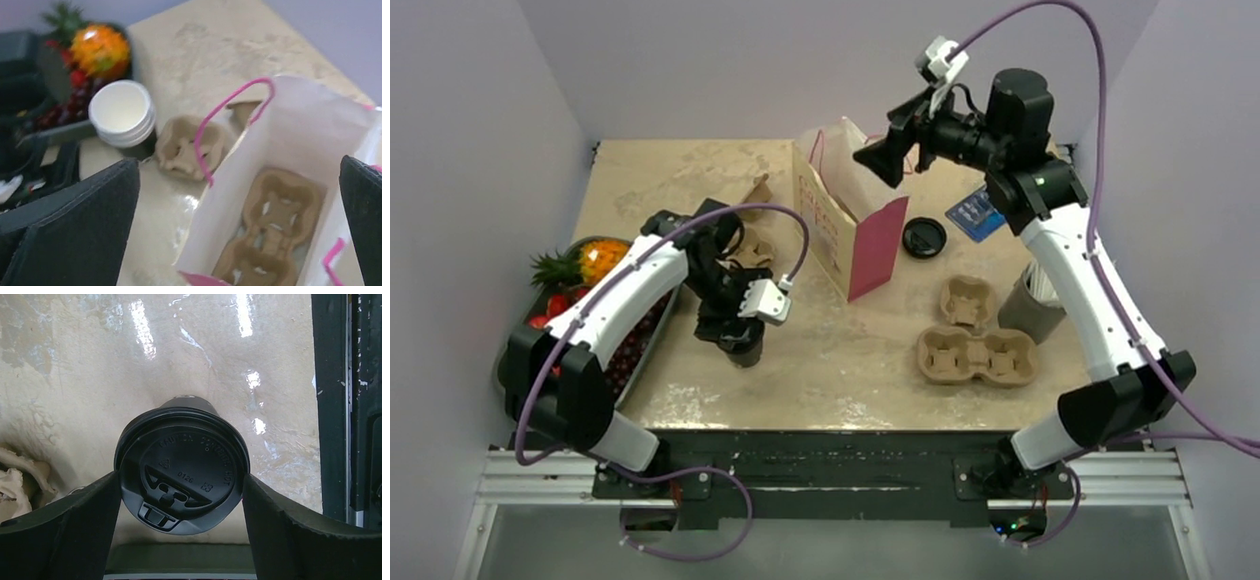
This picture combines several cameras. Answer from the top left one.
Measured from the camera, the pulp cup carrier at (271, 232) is 503 mm away.
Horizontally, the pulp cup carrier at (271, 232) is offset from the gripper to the right.
